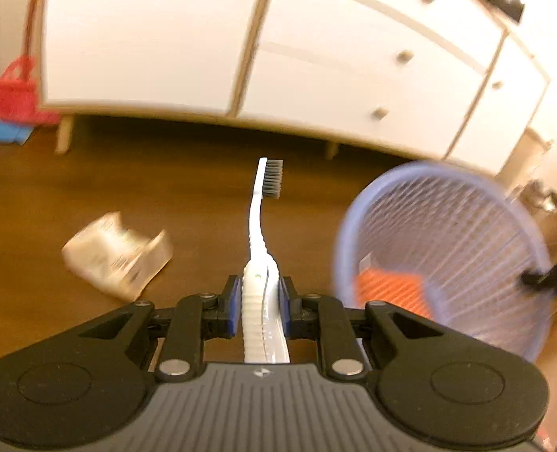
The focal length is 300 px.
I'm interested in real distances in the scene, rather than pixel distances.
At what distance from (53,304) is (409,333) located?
0.392 m

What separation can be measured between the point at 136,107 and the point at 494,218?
57.0cm

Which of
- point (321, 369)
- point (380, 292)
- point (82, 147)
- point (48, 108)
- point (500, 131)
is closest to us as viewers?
point (321, 369)

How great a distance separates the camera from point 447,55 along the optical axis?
503mm

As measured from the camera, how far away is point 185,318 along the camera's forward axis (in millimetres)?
84

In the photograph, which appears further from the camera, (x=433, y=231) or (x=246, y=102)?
(x=246, y=102)

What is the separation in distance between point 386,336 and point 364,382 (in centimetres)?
2.0

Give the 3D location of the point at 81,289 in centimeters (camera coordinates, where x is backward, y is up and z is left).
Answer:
(-31.9, -8.7, 25.7)

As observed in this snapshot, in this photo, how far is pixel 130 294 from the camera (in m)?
0.316

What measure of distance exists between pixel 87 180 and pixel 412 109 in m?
0.702

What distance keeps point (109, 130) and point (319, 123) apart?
0.493m

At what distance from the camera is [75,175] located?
18.18 inches

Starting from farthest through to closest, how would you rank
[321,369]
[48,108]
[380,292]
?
1. [48,108]
2. [380,292]
3. [321,369]

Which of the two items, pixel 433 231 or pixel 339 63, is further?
pixel 339 63

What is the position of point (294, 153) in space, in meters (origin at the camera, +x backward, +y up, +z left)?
(-0.746, 0.185, -0.041)

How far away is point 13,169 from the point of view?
1.353 ft

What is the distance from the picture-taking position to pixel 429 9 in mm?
418

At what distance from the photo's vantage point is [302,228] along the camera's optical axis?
0.540 m

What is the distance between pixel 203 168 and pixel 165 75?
215 millimetres

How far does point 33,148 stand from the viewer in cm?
47.6

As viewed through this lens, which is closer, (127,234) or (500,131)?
(127,234)

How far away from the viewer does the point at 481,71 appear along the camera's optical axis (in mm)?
543

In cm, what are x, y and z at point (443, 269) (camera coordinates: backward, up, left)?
(-33.8, -5.8, -21.5)
